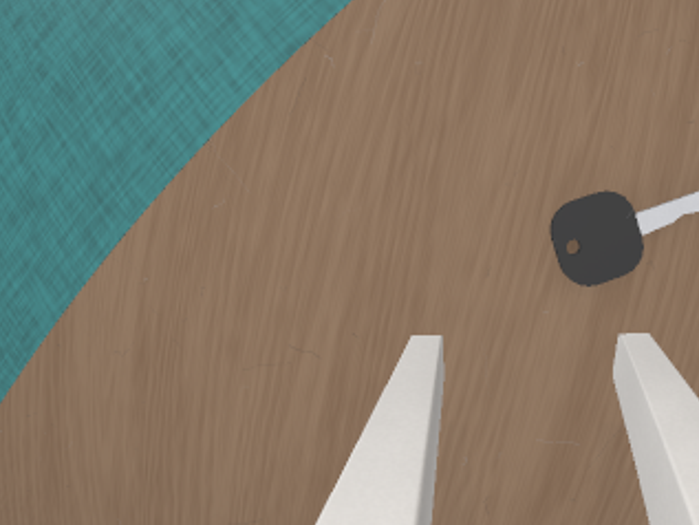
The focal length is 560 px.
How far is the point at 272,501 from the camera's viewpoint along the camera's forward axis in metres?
0.168

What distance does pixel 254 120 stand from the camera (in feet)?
0.510

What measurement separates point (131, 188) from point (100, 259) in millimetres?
25

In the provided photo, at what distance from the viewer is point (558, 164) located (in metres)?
0.140

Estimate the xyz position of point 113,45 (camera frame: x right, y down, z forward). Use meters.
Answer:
(-0.079, -0.065, 0.163)

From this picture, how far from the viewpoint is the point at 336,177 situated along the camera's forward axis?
152 millimetres

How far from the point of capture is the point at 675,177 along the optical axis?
0.438 feet

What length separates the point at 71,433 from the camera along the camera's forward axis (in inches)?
7.14

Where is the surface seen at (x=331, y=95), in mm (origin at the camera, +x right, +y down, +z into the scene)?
(-6, -45, 150)

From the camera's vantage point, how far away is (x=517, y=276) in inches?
5.72

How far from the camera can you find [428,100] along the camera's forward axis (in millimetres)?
145
